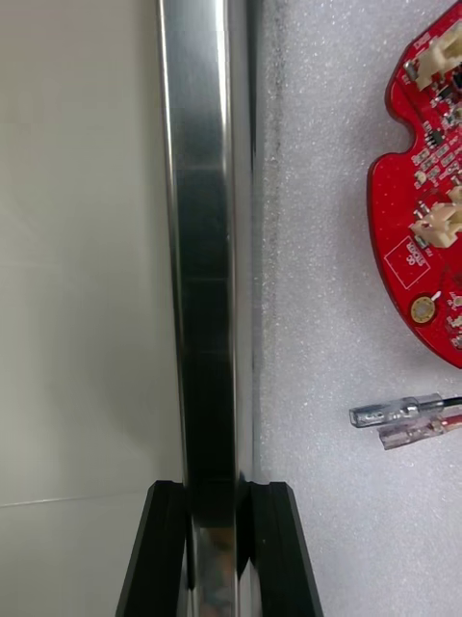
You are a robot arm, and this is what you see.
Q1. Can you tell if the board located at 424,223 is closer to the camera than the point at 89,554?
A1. yes

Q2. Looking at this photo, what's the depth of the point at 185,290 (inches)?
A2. 2.9 in

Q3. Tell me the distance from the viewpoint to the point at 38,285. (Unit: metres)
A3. 0.101 m

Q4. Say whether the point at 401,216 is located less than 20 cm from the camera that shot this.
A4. yes

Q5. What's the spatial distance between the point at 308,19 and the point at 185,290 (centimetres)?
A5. 6.8 cm

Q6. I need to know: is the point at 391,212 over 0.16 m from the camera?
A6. no

